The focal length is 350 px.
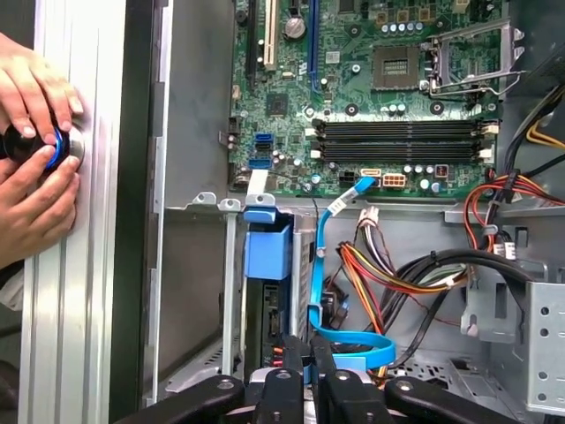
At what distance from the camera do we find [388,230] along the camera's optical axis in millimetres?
325

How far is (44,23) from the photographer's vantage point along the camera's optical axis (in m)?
0.42

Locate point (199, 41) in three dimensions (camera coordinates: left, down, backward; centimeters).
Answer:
(6.9, -14.6, -28.8)

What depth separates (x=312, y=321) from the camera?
0.25 m

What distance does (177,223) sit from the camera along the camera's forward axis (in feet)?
0.86

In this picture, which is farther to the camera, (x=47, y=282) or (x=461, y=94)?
(x=47, y=282)

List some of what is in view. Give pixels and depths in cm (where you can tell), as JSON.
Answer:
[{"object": "light-blue flat cable", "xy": [318, 281]}, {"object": "disk", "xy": [267, 314], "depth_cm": 20.0}, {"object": "motherboard", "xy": [371, 98], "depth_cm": 32.1}]

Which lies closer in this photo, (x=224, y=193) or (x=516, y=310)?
(x=516, y=310)

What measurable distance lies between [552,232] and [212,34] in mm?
301

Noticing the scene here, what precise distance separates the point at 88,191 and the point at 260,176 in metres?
0.25

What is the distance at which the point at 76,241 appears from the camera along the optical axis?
41.2cm

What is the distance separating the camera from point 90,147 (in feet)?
1.34

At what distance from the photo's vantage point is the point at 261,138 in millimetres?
337

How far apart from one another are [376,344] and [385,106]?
215 millimetres

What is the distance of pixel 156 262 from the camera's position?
20.1cm

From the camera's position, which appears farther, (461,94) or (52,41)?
(52,41)

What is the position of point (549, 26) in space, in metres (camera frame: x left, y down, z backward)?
(-0.182, -0.130, -0.236)

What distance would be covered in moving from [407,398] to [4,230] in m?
0.42
